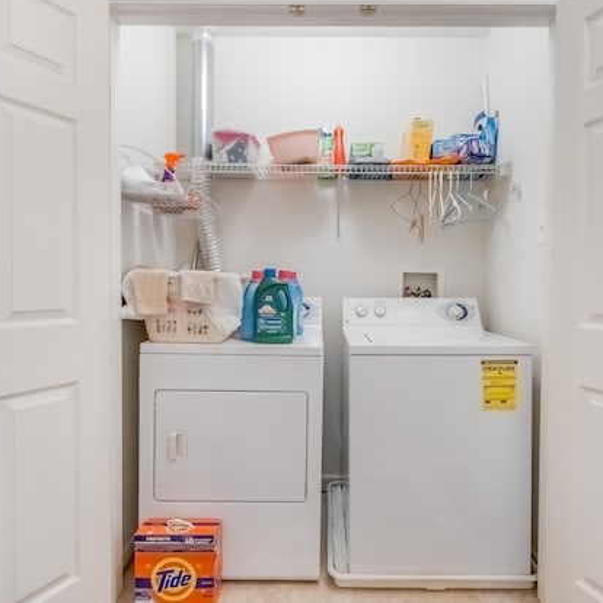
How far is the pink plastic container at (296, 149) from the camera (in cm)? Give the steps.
Edges: (268, 147), (319, 145)
Actual size ≈ 26.4 cm
Apparent size = √((319 − 268)² + (147 − 145)²) = 51 px
Focal length ≈ 420 px
Distance = focal length × actual size / apparent size = 420 × 26.4 / 51 = 217.4 cm
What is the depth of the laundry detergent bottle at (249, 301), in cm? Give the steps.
Edges: (255, 270), (245, 340)
Actual size ≈ 28.8 cm
Apparent size = √((255 − 245)² + (340 − 270)²) = 71 px
Distance = focal length × actual size / apparent size = 420 × 28.8 / 71 = 170.4 cm
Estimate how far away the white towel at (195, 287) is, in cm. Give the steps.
Edges: (179, 287), (215, 287)
Actual size ≈ 13.8 cm
Apparent size = 215 − 179 = 36 px
Distance = focal length × actual size / apparent size = 420 × 13.8 / 36 = 161.0 cm
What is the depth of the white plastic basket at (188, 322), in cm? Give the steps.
Edges: (145, 330), (233, 331)
Actual size ≈ 34.1 cm
Apparent size = √((233 − 145)² + (331 − 330)²) = 88 px
Distance = focal length × actual size / apparent size = 420 × 34.1 / 88 = 162.8 cm
